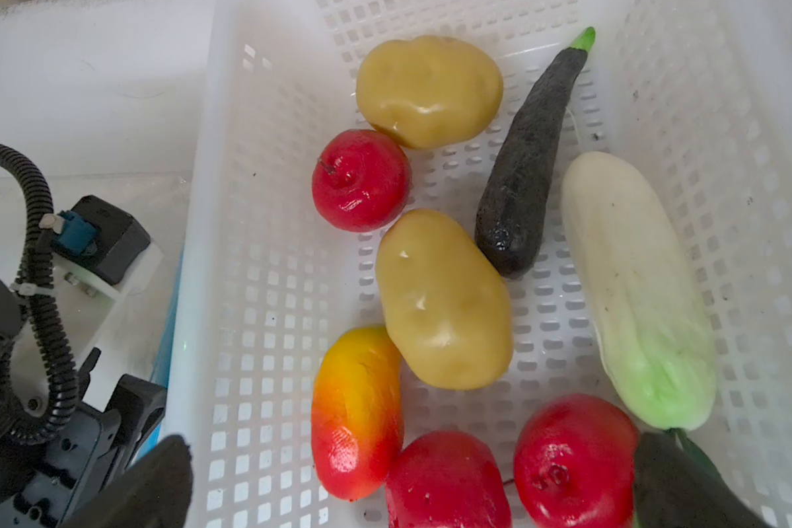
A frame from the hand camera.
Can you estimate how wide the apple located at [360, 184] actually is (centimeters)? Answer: 5.7 cm
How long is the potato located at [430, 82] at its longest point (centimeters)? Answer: 9.2 cm
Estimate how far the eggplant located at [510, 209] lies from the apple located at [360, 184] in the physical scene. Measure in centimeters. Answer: 8.6 cm
